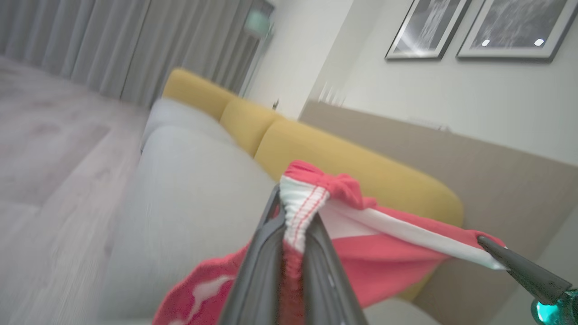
Tell me how far into the scene the spot at pixel 228,112 sits, measured from the camera. Answer: I'd say 7.7 feet.
Could you estimate how far the spot at pixel 450,183 is from the camera? Answer: 2.7 feet, roughly.
Which one is closer to the lens, the spot at pixel 371,101 or the spot at pixel 129,248, in this image? Answer: The spot at pixel 129,248 is nearer.
